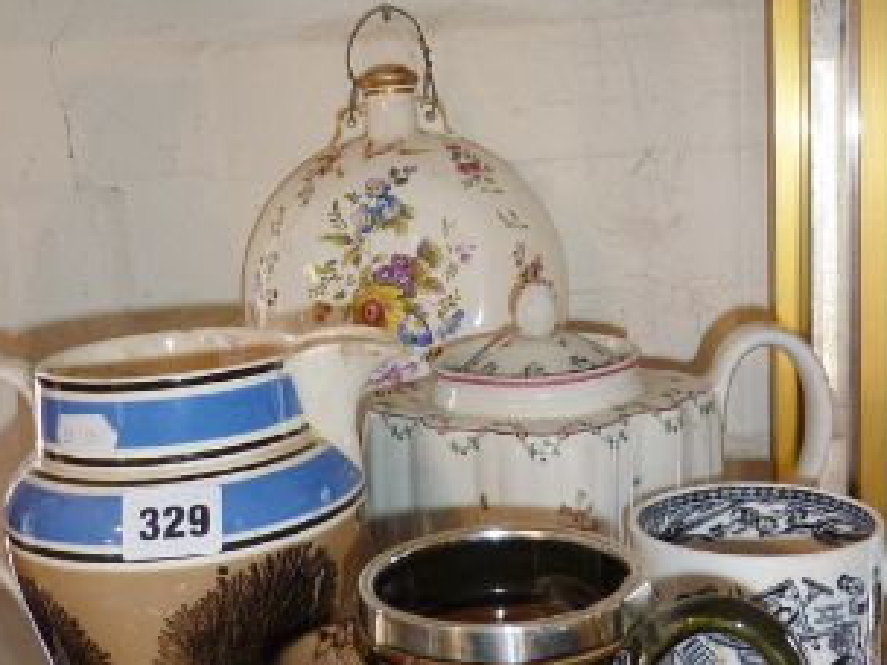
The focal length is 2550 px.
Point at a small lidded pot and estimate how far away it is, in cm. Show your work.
Pixel: (558, 427)
Endpoints: (366, 450), (827, 386)
Span in pixels = sqrt((827 - 366)^2 + (450 - 386)^2) = 465 px
True span ≈ 16.2 cm
Distance = focal length * true span / span in pixels = 2550 * 16.2 / 465 = 88.8 cm
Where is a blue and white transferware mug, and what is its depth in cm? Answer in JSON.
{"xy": [812, 605], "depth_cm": 82.7}
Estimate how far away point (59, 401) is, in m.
0.82
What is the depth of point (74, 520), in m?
0.81
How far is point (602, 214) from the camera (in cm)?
108.6
